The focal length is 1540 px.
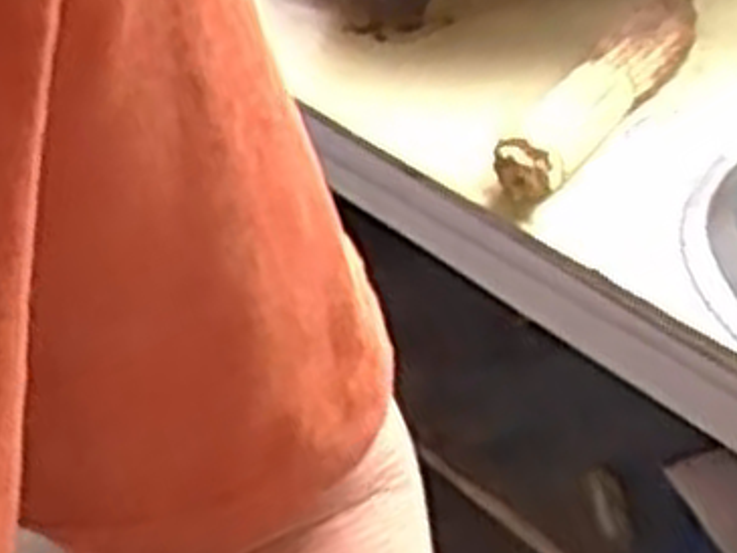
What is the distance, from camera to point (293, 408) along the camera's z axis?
342 millimetres

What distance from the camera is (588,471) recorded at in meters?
1.214

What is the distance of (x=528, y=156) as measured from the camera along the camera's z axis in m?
1.002

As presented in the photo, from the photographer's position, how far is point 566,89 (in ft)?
3.543

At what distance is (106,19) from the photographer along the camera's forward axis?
0.276 metres

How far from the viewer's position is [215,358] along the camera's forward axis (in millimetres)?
320

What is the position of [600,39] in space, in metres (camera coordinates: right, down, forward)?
(0.179, -0.183, 1.182)

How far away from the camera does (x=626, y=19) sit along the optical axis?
3.859 ft

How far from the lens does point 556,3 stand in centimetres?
122.6

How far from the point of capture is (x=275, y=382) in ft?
1.104
